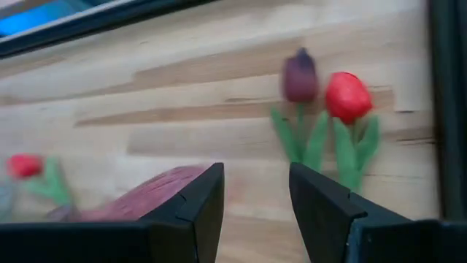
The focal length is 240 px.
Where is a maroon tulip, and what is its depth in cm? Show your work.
Location: (300, 79)
Opposite edges: (283, 75), (315, 75)
Size in the image = 315 - 283 = 32 px
Physical size: about 2.8 cm
Depth = focal length * physical size / size in the image = 240 * 2.8 / 32 = 21.0 cm
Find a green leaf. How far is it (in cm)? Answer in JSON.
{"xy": [311, 161], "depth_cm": 22.1}
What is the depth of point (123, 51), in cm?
33.3
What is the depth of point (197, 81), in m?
0.28
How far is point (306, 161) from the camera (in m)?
0.22
